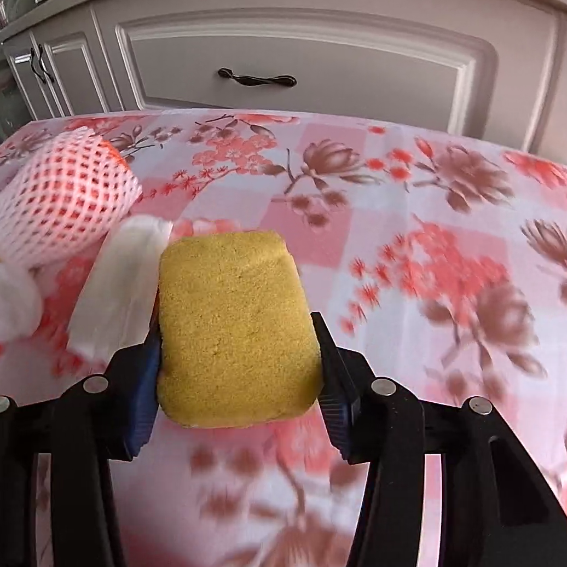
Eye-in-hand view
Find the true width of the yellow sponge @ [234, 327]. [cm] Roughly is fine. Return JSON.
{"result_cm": 5}
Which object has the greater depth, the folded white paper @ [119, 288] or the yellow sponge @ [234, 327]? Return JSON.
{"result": "folded white paper"}
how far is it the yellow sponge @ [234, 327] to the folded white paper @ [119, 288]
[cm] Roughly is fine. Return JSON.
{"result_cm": 9}
